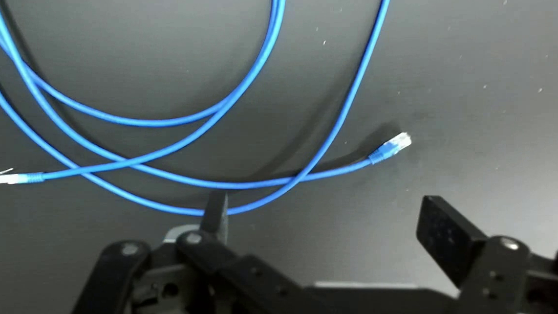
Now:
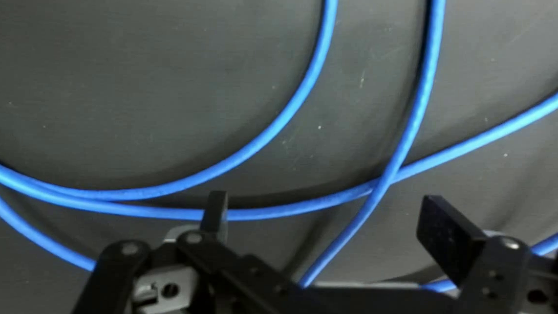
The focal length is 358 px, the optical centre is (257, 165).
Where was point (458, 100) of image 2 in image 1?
[466, 154]
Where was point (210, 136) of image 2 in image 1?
[359, 212]
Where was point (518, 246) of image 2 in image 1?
on the gripper
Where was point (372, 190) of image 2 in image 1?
hidden
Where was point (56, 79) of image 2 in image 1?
[285, 217]
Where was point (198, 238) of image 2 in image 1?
on the gripper
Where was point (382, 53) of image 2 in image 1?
[425, 150]
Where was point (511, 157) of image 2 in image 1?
[499, 166]
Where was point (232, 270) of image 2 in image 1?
on the gripper
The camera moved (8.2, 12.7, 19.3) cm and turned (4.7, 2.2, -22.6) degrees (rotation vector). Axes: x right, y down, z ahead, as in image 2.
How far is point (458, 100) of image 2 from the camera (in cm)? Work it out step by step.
Same point in image 1: (466, 154)
Lens distortion: small
Corrected for the turn = (466, 154) rotated by (-4.7, -2.2, 22.6) degrees = (433, 260)
Disparity in y = 260 - 100 = 160 px
Pixels from centre = 260 - 165 = 95 px
Depth = (focal length * move down - pixels from centre * move ahead) / disparity = (358 * 12.7 - 95 * 19.3) / 160 = (4546.6 - 1833.5) / 160 = 2713.1 / 160 = 17.0 cm
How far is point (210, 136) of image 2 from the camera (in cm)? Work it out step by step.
Same point in image 1: (359, 212)
Lens distortion: small
Corrected for the turn = (359, 212) rotated by (-4.7, -2.2, 22.6) degrees = (315, 274)
Disparity in y = 274 - 136 = 138 px
Pixels from centre = 274 - 165 = 109 px
Depth = (focal length * move down - pixels from centre * move ahead) / disparity = (358 * 12.7 - 109 * 19.3) / 138 = (4546.6 - 2103.7) / 138 = 2442.9 / 138 = 17.7 cm
